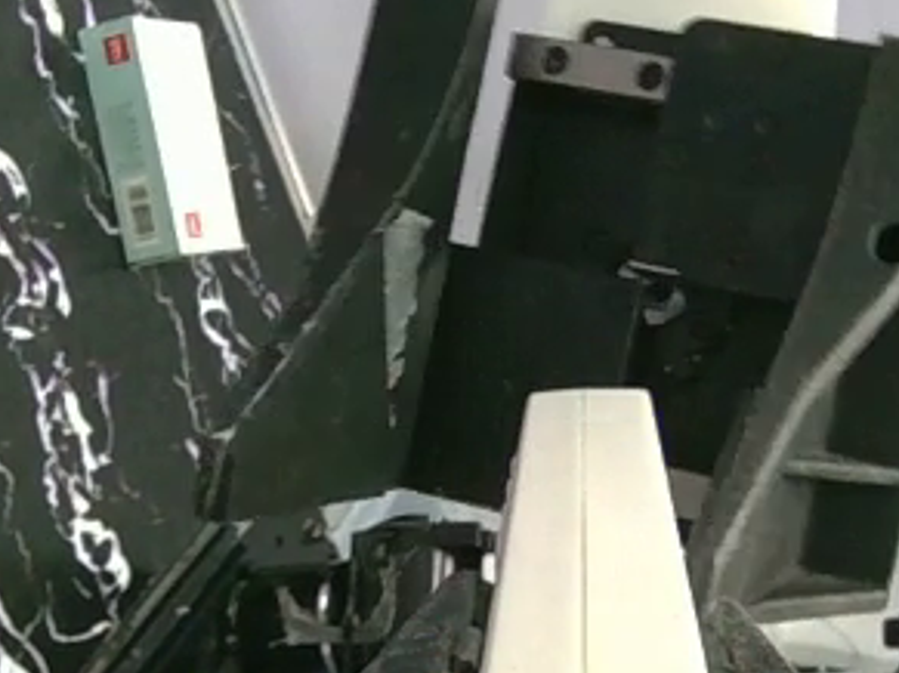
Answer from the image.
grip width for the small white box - 5 cm.
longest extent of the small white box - 11 cm.
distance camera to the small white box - 62 cm.
